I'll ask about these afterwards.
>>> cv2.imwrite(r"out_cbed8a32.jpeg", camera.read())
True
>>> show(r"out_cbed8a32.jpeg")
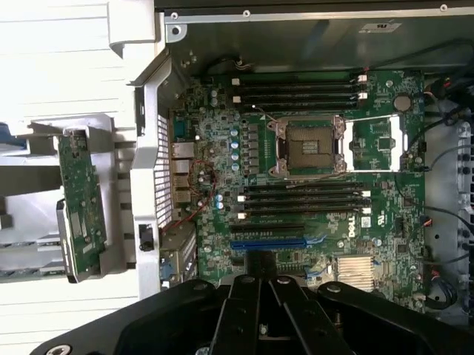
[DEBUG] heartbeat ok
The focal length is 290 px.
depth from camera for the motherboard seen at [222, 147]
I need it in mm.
It's about 358mm away.
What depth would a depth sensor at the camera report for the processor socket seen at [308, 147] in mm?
Depth: 356mm.
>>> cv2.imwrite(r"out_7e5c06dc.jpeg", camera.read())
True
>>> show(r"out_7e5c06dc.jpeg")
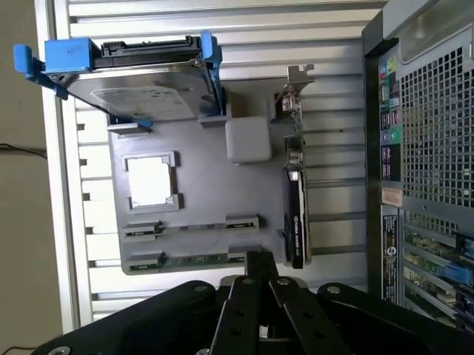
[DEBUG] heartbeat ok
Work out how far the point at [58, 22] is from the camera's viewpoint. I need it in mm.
Around 329mm.
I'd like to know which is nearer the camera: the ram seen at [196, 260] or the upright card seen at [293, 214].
It looks like the upright card is nearer.
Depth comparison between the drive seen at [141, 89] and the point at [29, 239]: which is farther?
The point at [29, 239] is further away.
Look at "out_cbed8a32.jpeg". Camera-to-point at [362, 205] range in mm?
Somewhere near 356mm.
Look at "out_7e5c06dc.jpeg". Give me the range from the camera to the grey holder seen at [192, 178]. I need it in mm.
329mm from the camera.
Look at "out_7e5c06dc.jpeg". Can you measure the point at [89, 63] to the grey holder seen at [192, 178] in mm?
Just about 176mm.
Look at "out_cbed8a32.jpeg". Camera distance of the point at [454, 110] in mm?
Around 347mm.
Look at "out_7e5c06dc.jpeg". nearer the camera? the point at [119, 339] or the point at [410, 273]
Going with the point at [119, 339].
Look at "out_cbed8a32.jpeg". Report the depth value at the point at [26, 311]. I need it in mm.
I'd say 386mm.
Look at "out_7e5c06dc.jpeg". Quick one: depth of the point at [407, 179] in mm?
I'd say 272mm.
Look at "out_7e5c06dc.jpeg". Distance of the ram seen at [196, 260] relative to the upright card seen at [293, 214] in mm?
About 129mm, straight-line.
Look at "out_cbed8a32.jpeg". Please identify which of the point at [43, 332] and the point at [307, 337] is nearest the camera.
Pretty sure it's the point at [307, 337].
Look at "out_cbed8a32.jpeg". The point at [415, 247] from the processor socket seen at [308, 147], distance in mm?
184mm or so.
